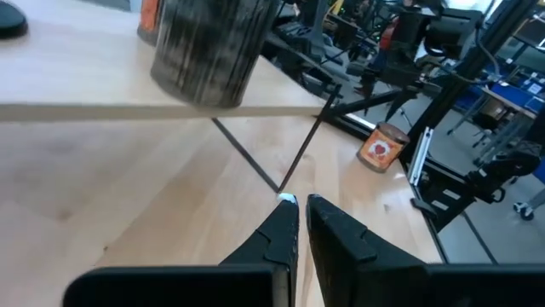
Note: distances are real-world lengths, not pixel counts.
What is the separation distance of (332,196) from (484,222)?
299.1 centimetres

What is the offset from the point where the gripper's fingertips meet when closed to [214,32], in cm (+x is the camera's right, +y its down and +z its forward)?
(-5.0, -10.1, 7.2)

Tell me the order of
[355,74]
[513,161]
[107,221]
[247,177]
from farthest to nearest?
[513,161] → [355,74] → [247,177] → [107,221]

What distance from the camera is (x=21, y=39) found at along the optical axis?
0.591ft

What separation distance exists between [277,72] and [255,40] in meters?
0.166

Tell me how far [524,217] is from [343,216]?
4261mm

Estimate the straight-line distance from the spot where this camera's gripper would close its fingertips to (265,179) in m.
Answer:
0.307

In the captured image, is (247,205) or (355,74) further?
(355,74)

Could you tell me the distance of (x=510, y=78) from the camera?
4.026 meters

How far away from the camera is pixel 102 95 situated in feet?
0.553

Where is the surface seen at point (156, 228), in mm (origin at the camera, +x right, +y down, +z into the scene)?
(-118, 73, 274)

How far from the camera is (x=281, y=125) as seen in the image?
1.930ft

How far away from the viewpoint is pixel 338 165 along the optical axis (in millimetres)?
553

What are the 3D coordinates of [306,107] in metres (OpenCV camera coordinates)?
(0.035, -0.054, 0.307)

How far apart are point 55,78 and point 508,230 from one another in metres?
3.644

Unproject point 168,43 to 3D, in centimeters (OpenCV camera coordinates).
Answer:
(-7.5, -7.9, 19.3)

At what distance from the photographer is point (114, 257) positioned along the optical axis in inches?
9.29

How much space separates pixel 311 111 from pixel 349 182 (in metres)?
0.245

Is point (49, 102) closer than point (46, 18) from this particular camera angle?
Yes

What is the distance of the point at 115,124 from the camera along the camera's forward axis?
0.376 meters

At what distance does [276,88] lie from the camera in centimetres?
31.2

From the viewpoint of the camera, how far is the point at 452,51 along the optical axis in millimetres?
478

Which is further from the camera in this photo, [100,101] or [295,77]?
[295,77]

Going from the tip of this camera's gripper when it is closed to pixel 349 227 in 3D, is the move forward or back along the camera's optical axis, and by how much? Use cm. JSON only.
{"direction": "back", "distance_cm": 3.4}

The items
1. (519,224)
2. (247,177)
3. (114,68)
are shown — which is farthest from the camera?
(519,224)

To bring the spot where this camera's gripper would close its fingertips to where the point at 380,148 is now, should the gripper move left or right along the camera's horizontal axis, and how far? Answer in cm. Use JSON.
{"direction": "right", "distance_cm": 21.4}

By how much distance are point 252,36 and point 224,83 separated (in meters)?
0.039
